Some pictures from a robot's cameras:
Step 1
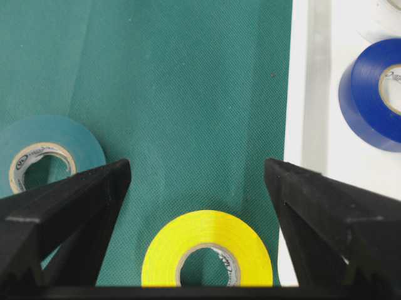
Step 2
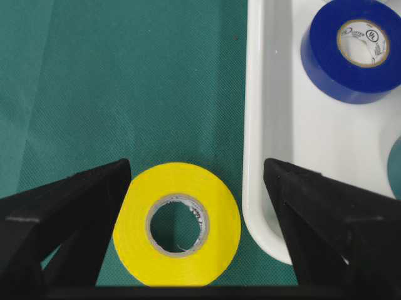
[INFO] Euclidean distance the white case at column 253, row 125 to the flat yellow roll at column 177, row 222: 0.077 m
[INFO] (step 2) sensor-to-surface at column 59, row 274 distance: 0.117 m
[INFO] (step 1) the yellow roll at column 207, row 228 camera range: 0.231 m
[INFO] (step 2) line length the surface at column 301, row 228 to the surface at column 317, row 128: 0.161 m
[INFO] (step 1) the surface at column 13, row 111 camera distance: 0.254 m
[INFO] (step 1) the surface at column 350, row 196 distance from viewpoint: 0.103 m
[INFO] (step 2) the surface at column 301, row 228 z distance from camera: 0.127 m
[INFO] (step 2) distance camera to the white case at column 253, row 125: 0.227 m
